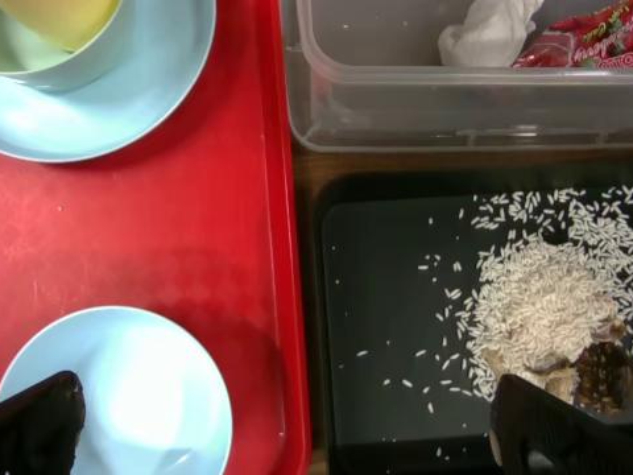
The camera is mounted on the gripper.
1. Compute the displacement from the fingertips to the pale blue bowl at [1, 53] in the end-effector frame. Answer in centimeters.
17.0 centimeters left, 6.5 centimeters up, 19.9 centimeters forward
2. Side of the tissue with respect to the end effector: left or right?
Right
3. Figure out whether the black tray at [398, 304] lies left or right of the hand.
Right
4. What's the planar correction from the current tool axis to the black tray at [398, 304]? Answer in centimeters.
6.7 centimeters right, 7.5 centimeters down
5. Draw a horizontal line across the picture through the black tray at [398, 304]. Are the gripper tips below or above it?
Below
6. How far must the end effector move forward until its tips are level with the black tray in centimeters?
14.9 centimeters
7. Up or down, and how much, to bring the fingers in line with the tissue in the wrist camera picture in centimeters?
7.7 centimeters up
